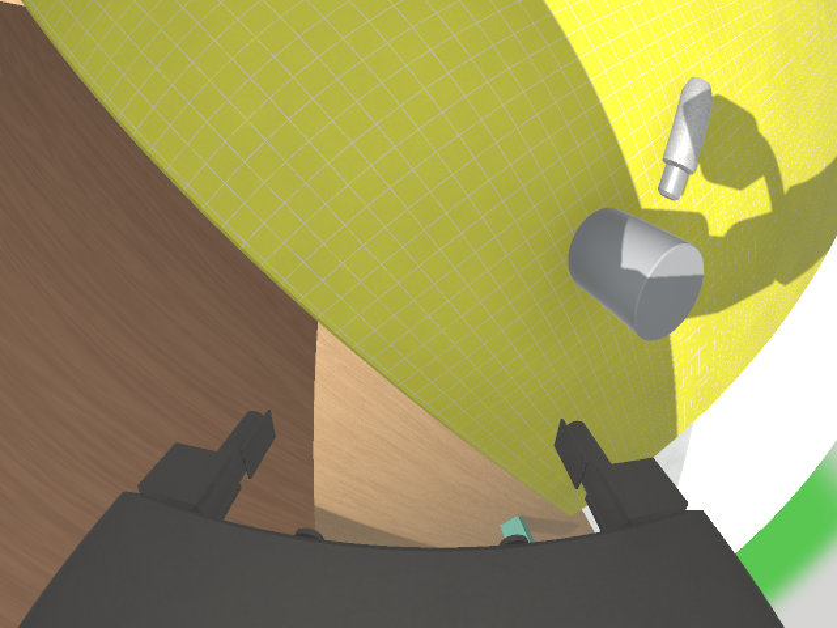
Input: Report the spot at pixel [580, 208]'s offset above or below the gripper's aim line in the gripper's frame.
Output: Up by 6.6 centimetres
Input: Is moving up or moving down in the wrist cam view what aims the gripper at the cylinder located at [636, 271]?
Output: Up
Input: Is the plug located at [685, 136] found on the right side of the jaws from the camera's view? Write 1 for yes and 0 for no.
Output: 1
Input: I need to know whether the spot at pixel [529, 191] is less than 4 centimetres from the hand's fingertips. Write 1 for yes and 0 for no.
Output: 0
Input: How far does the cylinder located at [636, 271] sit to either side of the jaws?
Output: Right by 6.6 centimetres
